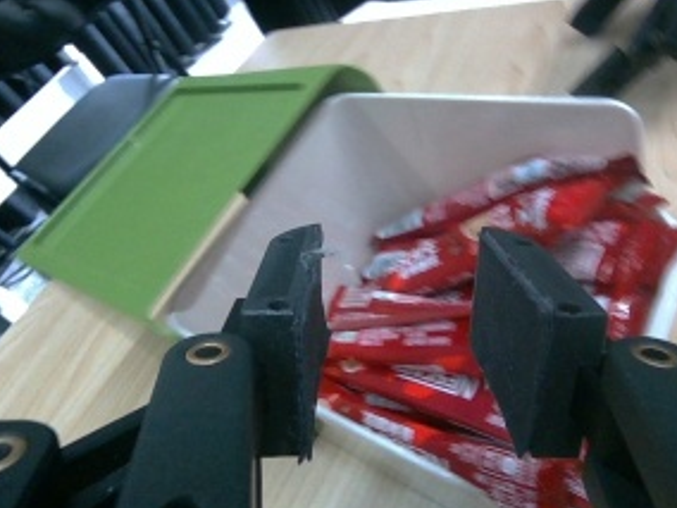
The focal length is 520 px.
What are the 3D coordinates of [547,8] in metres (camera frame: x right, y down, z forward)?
(0.169, -0.199, 0.413)

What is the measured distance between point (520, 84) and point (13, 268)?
203.9 centimetres

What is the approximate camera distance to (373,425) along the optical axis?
0.627 ft

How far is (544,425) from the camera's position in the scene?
0.077 metres

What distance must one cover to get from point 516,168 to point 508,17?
0.942 ft

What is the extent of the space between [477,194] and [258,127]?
0.103 m

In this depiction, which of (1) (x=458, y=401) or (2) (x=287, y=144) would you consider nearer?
(1) (x=458, y=401)

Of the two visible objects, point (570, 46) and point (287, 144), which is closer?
point (287, 144)

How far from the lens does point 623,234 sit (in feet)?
0.578

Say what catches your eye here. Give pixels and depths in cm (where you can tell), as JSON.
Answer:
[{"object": "red packets", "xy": [516, 225]}, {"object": "green lid", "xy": [170, 184], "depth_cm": 24.4}, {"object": "white box", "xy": [466, 132], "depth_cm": 21.3}]

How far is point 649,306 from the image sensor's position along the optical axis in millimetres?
164

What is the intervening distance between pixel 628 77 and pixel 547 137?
15.5 cm

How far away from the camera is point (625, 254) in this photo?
17.2cm

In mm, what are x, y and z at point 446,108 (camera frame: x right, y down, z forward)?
(44, -59, 209)

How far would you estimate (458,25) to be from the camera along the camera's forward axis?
45.6 centimetres

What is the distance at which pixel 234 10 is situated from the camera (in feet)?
6.991

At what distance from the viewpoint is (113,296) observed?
200 mm

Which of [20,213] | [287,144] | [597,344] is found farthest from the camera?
[20,213]
